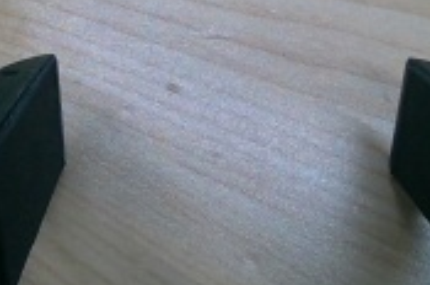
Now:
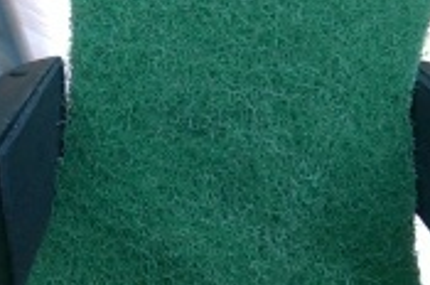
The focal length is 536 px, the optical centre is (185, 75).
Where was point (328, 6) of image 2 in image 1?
out of view
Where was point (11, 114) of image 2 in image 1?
on the gripper
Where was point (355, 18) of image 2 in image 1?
out of view
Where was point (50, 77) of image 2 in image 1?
on the gripper
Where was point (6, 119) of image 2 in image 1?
on the gripper
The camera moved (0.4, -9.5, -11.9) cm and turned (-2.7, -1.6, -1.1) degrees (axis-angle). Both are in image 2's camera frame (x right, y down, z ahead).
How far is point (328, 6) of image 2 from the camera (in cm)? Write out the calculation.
Same point in image 1: out of view, so can't triangulate
Estimated depth: about 9.0 cm
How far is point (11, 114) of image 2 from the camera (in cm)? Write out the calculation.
Same point in image 1: it moves with the camera, so can't triangulate
Estimated depth: about 7.8 cm
